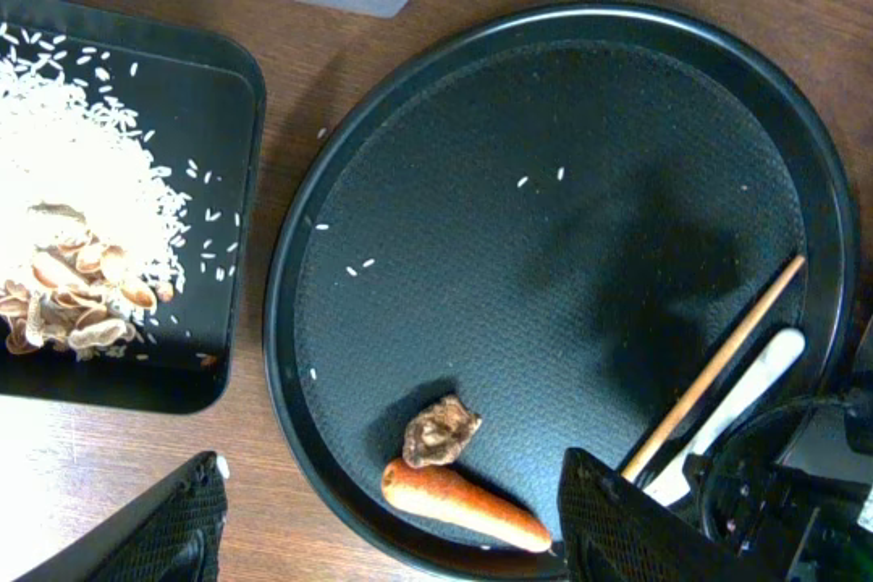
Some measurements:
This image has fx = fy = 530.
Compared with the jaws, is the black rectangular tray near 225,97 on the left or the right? left
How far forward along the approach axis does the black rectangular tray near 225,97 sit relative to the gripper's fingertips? approx. 219 mm
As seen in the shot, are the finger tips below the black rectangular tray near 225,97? yes
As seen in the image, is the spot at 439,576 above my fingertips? no
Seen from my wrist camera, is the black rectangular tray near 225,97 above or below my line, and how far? up 43 mm
